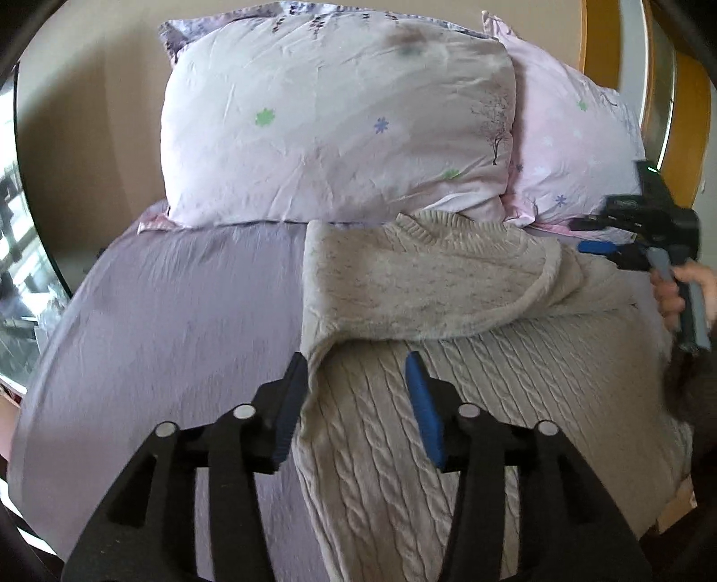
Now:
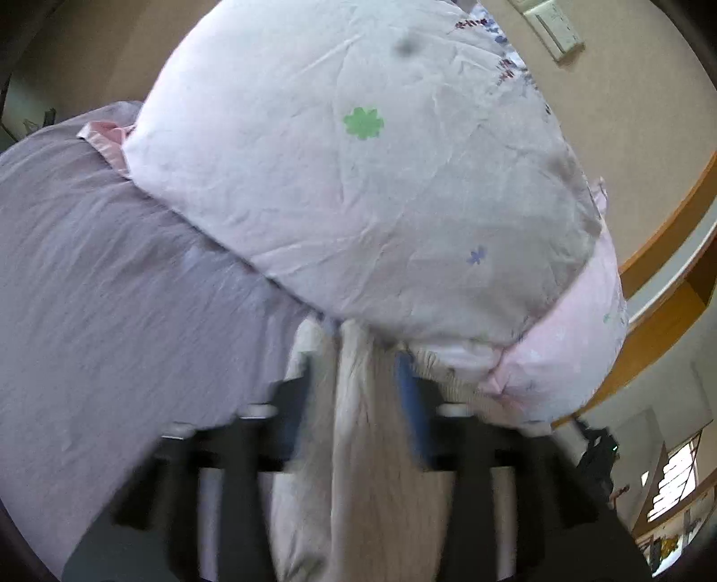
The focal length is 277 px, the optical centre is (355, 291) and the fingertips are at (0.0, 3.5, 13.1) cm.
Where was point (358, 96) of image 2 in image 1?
[254, 108]
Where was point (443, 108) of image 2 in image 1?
[294, 78]
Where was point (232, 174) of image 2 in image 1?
[229, 182]
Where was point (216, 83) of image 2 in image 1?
[194, 152]
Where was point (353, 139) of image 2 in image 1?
[266, 127]
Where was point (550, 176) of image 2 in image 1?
[394, 48]
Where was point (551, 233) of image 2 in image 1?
[430, 76]
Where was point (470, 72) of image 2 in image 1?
[295, 48]
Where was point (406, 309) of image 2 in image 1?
[369, 185]
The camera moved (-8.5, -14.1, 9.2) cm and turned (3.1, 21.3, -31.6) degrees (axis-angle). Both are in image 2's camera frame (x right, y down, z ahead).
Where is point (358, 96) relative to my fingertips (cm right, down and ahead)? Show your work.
Match in image 1: (254, 108)
Lens distortion: large, but it mostly cancels out here
Corrected for the turn = (254, 108) rotated by (-3.1, -21.3, 31.6) degrees = (259, 47)
Parallax in x = 259 - 358 = -99 px
Pixels from centre = 259 - 355 = -96 px
Depth = (focal length * move right - pixels from centre * move ahead) / parallax = (277 * (-8.5) - (-96) * 9.2) / (-99) = (-2354.5 - (-883.2)) / (-99) = -1471.3 / (-99) = 14.9 cm
Right of the camera ≈ 0.2 cm
Down from the camera ≈ -12.8 cm
From the fingertips = (right, down, depth) - fingertips = (0.2, -12.8, 14.9) - (0.0, 3.5, 13.1) = (0.2, -16.3, 1.8) cm
Between the fingers? no
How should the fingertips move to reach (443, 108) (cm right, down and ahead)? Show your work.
Match in image 1: (294, 78)
Lens distortion: too large to triangulate
Depth by eye ≈ 16.2 cm
Right of the camera ≈ 6.4 cm
Down from the camera ≈ -13.4 cm
From the fingertips = (right, down, depth) - fingertips = (6.4, -13.4, 16.2) - (0.0, 3.5, 13.1) = (6.4, -16.9, 3.1) cm
Between the fingers? no
